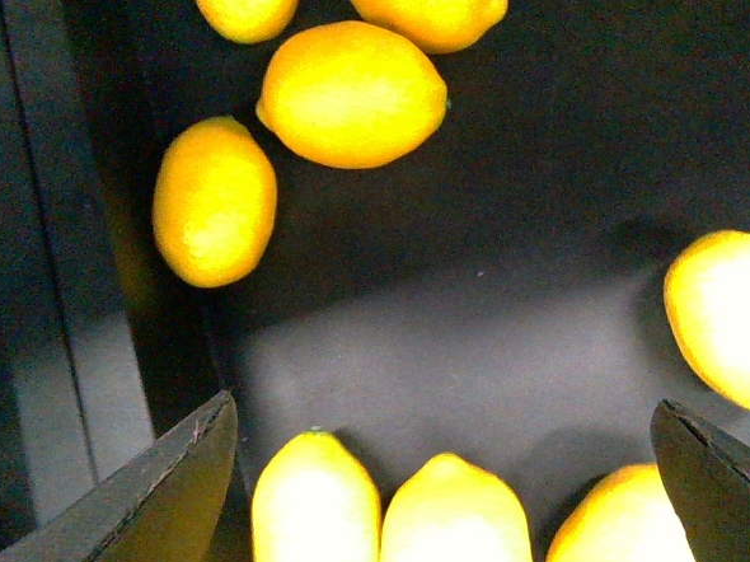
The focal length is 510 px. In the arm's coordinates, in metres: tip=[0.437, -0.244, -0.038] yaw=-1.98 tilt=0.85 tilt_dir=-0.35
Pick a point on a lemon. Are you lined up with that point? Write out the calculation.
Lemon: pixel (454, 529)
Spot straight below the gripper: (437, 447)
Gap right in the picture ≈ 0.006 m
Gap up in the picture ≈ -0.031 m
Picture right, in the arm's axes = (cos(yaw), sin(yaw)) = (cos(-1.98), sin(-1.98)) = (-0.398, -0.917)
Picture up, in the arm's axes = (-sin(yaw), cos(yaw)) = (0.917, -0.398)
Move = gap right × picture right + gap up × picture up = 0.006 × (-0.398, -0.917) + (-0.031) × (0.917, -0.398) = (-0.031, 0.007) m
Goal = tip + move = (0.437, -0.244) + (-0.031, 0.007) = (0.406, -0.237) m
Length of the move = √((-0.031)² + 0.007²) = 0.032 m
Lined up (within 0.02 m)? 0.032 ≥ 0.02, so no
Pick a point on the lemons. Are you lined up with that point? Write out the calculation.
Lemons: pixel (351, 94)
Spot straight below the gripper: (437, 447)
Gap right in the picture ≈ -0.037 m
Gap up in the picture ≈ 0.146 m
Picture right, in the arm's axes = (cos(yaw), sin(yaw)) = (cos(-1.98), sin(-1.98)) = (-0.398, -0.917)
Picture up, in the arm's axes = (-sin(yaw), cos(yaw)) = (0.917, -0.398)
Move = gap right × picture right + gap up × picture up = -0.037 × (-0.398, -0.917) + 0.146 × (0.917, -0.398) = (0.149, -0.024) m
Goal = tip + move = (0.437, -0.244) + (0.149, -0.024) = (0.586, -0.268) m
Length of the move = √(0.149² + (-0.024)²) = 0.151 m
Lined up (within 0.02 m)? 0.151 ≥ 0.02, so no
